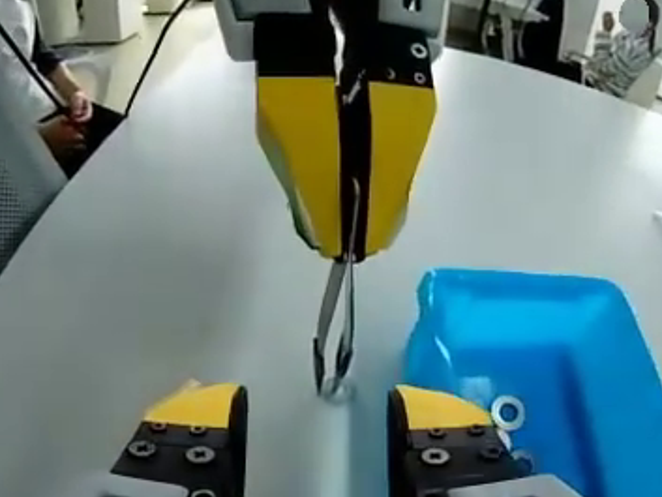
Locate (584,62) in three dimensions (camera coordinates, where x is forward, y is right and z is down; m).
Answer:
(1.673, 1.406, -0.977)

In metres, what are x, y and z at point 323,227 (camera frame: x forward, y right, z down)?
(0.104, -0.002, -0.005)

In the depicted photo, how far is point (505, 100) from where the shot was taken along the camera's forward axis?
49.1 cm

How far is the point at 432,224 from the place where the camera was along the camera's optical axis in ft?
0.91

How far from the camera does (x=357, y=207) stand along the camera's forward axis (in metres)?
0.10

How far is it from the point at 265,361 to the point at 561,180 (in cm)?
33.5

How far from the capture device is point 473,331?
7.62 inches

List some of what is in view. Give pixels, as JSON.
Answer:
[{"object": "tweezers", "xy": [336, 297]}]

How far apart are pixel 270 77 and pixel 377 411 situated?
0.493 feet

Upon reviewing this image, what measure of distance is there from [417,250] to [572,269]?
0.418ft

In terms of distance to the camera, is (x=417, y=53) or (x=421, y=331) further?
(x=421, y=331)

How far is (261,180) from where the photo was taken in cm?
29.0

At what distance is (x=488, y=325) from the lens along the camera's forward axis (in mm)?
192

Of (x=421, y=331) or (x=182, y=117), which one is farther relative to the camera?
(x=182, y=117)

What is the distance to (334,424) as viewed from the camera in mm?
168

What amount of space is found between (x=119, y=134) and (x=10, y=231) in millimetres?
142

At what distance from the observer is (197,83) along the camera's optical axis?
0.41 m

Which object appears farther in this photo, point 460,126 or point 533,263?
point 460,126
